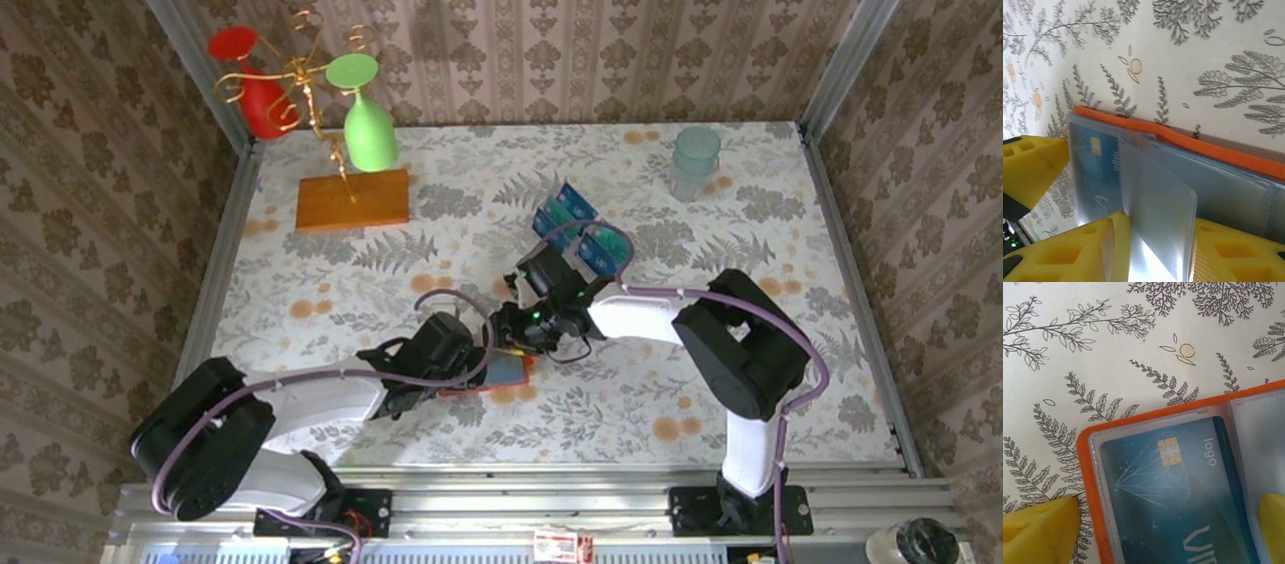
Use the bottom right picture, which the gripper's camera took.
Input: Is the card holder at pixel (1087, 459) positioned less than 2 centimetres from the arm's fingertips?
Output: No.
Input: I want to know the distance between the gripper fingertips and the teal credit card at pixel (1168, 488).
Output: 0.01 metres.
